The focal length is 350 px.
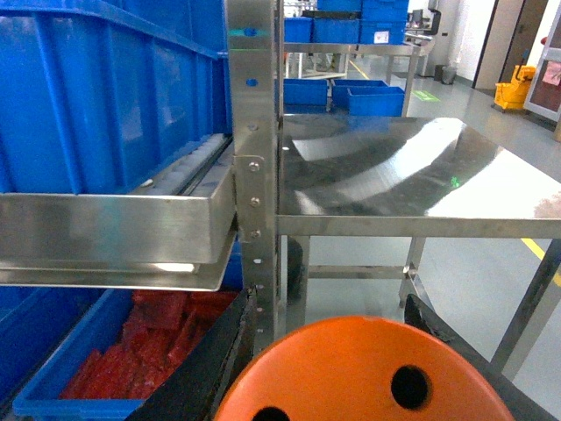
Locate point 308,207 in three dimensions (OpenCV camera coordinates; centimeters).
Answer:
(3.5, -1.6, 58.0)

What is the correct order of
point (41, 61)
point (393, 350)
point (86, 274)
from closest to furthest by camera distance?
1. point (393, 350)
2. point (41, 61)
3. point (86, 274)

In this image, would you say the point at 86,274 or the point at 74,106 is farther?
the point at 86,274

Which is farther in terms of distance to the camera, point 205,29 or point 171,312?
point 171,312

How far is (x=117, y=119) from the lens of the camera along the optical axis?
318mm

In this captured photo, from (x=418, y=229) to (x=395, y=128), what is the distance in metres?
0.508

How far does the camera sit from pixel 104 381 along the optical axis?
66.5 cm

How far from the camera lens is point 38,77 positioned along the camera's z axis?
27.7cm

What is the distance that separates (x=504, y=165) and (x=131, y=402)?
2.814ft

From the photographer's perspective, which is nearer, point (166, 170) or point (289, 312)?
point (166, 170)

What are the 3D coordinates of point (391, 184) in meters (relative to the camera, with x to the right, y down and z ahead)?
(0.198, -0.062, 0.669)

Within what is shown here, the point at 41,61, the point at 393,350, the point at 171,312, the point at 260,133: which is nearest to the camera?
the point at 393,350

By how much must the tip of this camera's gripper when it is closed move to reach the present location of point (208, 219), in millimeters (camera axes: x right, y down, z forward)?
(-80, -21, 219)

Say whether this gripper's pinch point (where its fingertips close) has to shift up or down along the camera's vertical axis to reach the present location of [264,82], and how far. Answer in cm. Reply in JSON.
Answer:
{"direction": "up", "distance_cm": 16.7}

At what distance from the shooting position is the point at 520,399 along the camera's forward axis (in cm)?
6.6

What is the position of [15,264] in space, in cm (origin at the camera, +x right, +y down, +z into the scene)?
(-25.9, 4.5, 33.5)

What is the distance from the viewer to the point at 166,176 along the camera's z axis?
0.471 meters

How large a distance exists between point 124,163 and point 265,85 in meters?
0.166

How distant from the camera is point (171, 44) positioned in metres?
0.453

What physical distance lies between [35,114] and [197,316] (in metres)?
0.679

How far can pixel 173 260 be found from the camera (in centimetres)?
33.2

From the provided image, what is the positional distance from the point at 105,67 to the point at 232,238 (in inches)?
9.23

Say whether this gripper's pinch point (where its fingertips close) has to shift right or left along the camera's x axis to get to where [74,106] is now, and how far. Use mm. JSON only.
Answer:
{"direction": "left", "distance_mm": 183}

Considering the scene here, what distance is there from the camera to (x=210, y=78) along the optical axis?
2.162 feet

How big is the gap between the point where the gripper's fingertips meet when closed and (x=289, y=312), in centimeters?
60.7

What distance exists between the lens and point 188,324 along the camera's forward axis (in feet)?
2.769

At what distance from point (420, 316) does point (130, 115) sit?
14.10 inches
